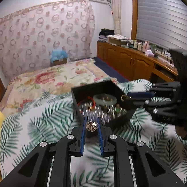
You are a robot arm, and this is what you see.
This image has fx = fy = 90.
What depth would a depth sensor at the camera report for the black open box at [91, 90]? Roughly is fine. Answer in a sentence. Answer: The range from the camera to the black open box at [91, 90] is 26 cm.
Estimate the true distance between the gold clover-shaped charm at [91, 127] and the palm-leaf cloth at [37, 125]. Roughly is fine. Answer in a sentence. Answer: The straight-line distance between the gold clover-shaped charm at [91, 127] and the palm-leaf cloth at [37, 125] is 18 cm.
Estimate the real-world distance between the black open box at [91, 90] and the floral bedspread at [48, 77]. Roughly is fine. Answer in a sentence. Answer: The floral bedspread at [48, 77] lies at a distance from the black open box at [91, 90] of about 89 cm.
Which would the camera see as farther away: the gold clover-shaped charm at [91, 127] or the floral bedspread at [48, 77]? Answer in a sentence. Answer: Of the gold clover-shaped charm at [91, 127] and the floral bedspread at [48, 77], the one sitting further away is the floral bedspread.
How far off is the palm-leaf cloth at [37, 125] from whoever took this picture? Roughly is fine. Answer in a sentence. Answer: Looking through the camera, the palm-leaf cloth at [37, 125] is about 20 cm away.
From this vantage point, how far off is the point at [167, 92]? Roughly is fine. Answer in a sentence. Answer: The camera is separated from the point at [167, 92] by 14 cm.
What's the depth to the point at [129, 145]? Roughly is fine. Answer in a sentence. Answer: Relative to the camera, the point at [129, 145] sits at a depth of 7 cm.
